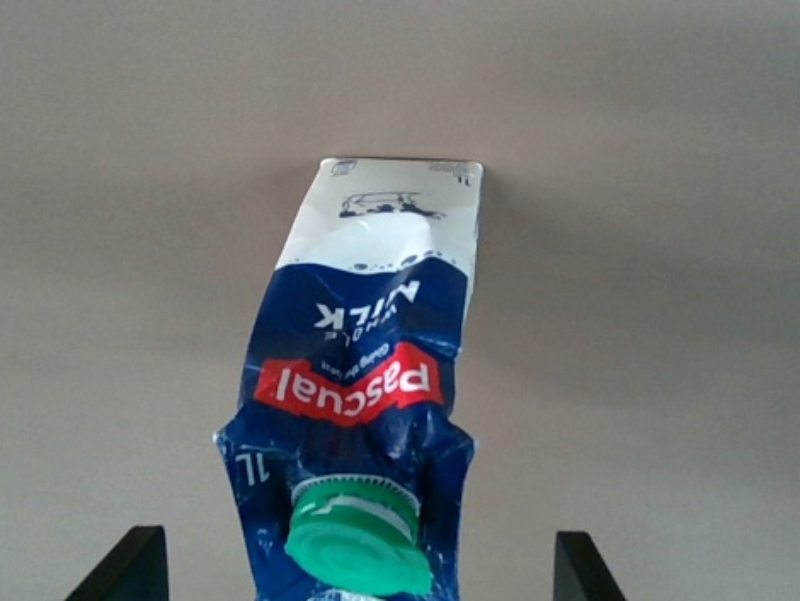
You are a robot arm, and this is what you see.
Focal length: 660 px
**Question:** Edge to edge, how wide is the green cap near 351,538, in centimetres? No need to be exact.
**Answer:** 3

